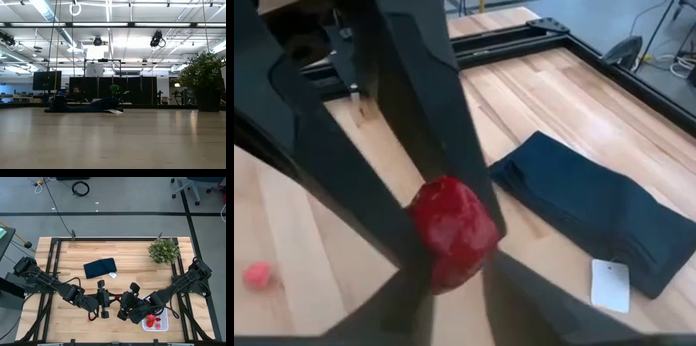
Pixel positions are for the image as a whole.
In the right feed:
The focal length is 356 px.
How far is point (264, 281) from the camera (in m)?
0.329
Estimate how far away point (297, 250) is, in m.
0.362
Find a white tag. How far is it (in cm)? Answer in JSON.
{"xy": [616, 285], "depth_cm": 34.6}
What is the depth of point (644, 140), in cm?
49.5
